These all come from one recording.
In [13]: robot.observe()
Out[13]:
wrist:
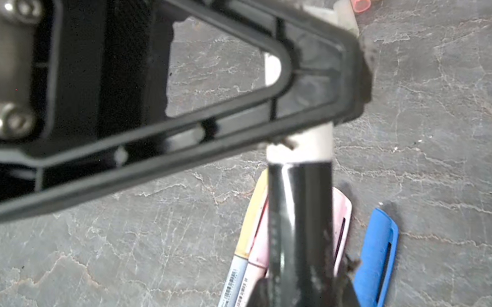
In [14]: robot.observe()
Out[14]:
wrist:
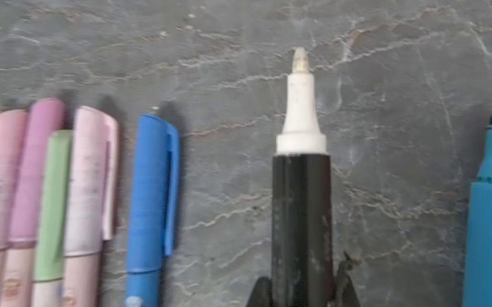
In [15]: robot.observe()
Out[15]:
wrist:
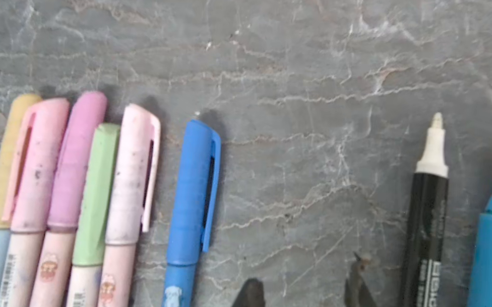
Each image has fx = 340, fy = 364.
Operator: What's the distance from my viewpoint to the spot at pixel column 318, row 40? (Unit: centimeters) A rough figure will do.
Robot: 17
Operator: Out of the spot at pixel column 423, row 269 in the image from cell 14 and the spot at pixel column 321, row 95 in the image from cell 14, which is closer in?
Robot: spot at pixel column 423, row 269 in the image from cell 14
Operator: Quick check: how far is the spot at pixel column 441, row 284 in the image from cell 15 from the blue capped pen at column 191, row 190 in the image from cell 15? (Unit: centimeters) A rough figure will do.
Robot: 11
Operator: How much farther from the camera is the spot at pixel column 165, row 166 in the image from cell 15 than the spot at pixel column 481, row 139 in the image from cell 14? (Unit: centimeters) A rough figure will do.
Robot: 6
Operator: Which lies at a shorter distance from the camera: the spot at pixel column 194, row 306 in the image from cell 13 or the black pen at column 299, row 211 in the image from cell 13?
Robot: black pen at column 299, row 211 in the image from cell 13
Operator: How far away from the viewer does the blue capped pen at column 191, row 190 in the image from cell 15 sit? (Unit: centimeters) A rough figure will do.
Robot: 16
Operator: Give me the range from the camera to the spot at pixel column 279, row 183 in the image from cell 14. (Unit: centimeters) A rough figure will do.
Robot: 8
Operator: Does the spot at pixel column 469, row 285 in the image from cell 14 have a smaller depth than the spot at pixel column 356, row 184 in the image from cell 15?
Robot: Yes
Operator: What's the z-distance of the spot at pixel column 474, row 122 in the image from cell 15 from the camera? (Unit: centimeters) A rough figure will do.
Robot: 15
